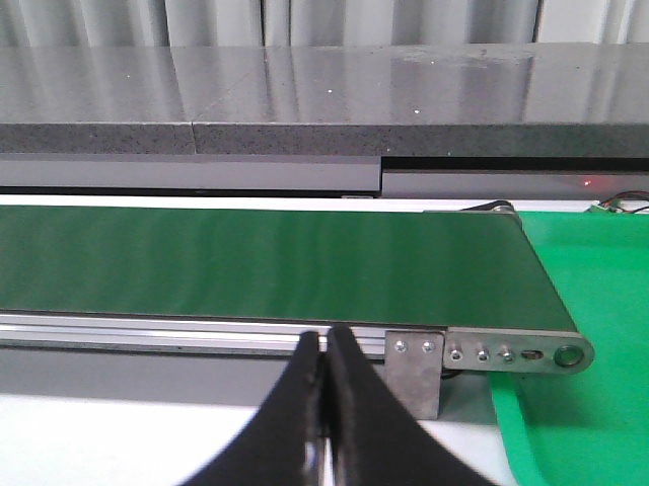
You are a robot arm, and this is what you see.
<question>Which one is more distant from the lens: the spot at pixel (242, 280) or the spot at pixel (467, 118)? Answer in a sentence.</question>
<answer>In terms of distance to the camera, between the spot at pixel (242, 280) and the spot at pixel (467, 118) the larger belongs to the spot at pixel (467, 118).</answer>
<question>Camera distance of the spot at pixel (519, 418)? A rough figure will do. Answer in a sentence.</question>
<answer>From the viewpoint of this photo, the spot at pixel (519, 418) is 11 in away.</answer>
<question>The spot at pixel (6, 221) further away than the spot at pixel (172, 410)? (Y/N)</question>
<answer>Y.</answer>
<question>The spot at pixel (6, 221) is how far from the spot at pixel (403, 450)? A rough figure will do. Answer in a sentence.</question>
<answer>The spot at pixel (403, 450) and the spot at pixel (6, 221) sit about 17 in from each other.</answer>
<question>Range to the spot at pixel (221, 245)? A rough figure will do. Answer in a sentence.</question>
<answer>Measured from the camera, the spot at pixel (221, 245) is 15 in away.</answer>
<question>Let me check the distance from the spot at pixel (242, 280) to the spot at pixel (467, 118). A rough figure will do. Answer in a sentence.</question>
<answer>The spot at pixel (467, 118) lies at a distance from the spot at pixel (242, 280) of about 14 in.</answer>
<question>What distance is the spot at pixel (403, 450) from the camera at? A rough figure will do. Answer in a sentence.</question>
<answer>The depth of the spot at pixel (403, 450) is 3 in.</answer>
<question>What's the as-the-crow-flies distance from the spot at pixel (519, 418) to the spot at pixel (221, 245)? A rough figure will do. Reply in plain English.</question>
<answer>Straight-line distance, the spot at pixel (519, 418) to the spot at pixel (221, 245): 9 in.</answer>
